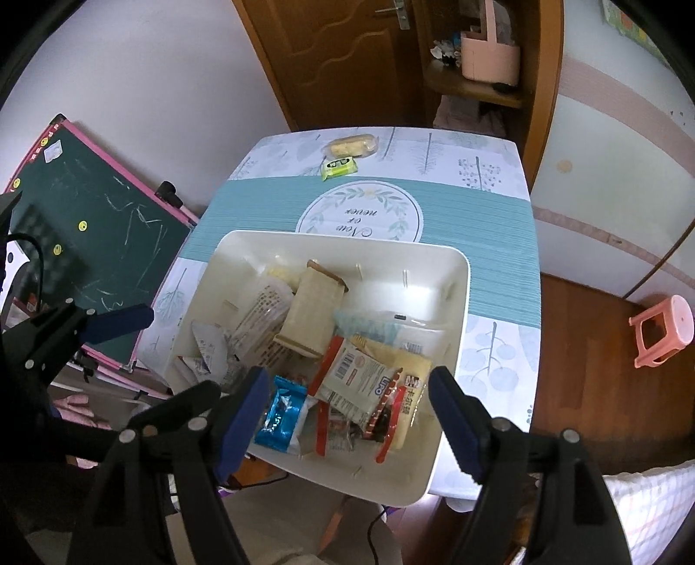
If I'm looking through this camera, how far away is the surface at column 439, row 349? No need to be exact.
262 mm.

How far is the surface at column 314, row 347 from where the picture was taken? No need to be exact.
266 mm.

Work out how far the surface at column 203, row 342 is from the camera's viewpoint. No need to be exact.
293 mm.

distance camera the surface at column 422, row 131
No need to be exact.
488 mm.

